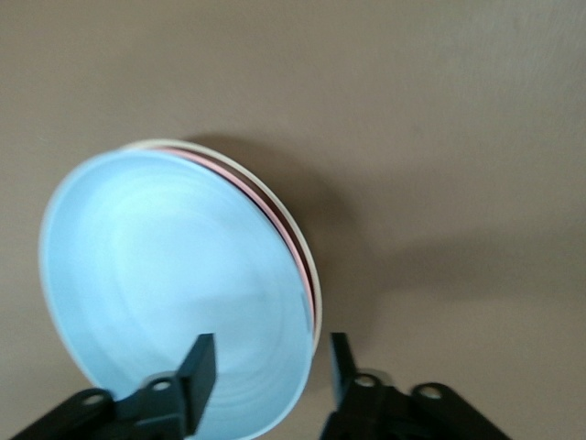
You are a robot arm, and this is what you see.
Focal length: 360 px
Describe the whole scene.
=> Several round plates are stacked slightly askew on a plain beige surface, with a light blue one on top and pink and cream rims showing beneath it. The two black fingers of a gripper come in from the bottom edge, one of them overlapping the top plate. Soft shadows fall to the right of the stack.
Tell me how far into the scene the point at column 250, row 320 sits, measured from the camera. In m, please. A rough figure will do. Digits only.
=> 0.23
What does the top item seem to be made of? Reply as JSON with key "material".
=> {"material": "plastic"}
how far the point at column 246, row 194 from the blue plate at pixel column 174, row 275
In m, please. A rough figure will do. Digits only.
=> 0.09
How far away from the viewer does the point at column 164, row 192 sit? In m, please. A rough figure will do. Digits only.
=> 0.22
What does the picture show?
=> A black two-fingered gripper is at a stack of round plates on a plain beige surface.
